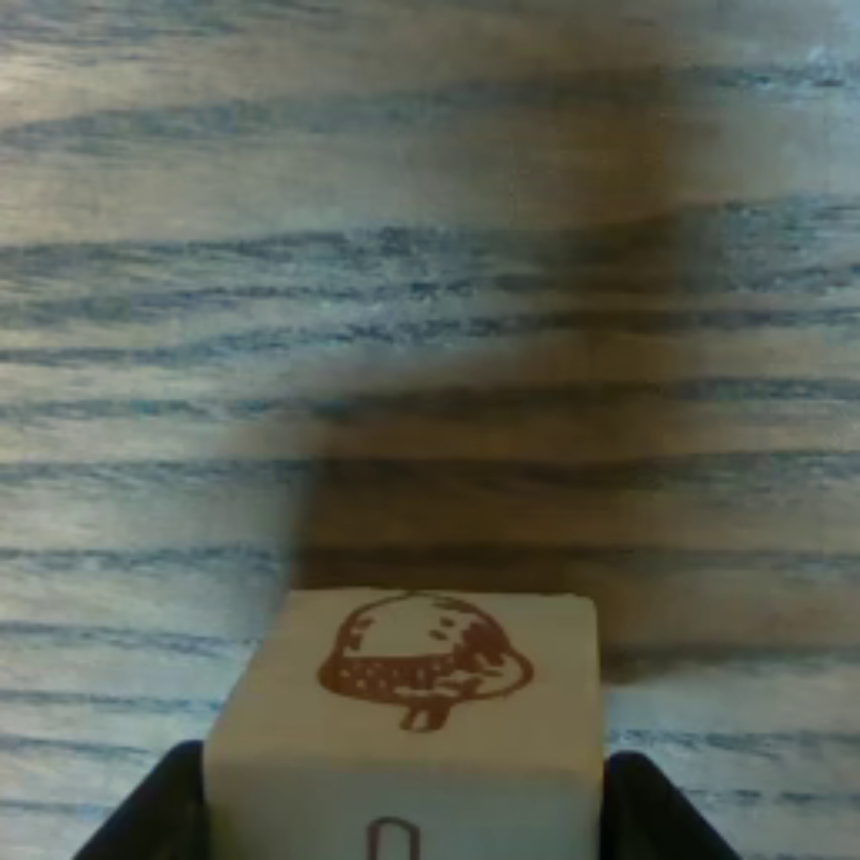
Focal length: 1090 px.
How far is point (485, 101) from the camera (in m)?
0.096
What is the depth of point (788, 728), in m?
0.108
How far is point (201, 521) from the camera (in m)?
0.109
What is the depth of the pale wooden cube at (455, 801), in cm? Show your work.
Actual size ≈ 2.9 cm
Opposite edges: (211, 801), (598, 801)
Size in the image = 598 − 211 = 387 px
Depth = focal length × actual size / size in the image = 1090 × 2.9 / 387 = 8.2 cm
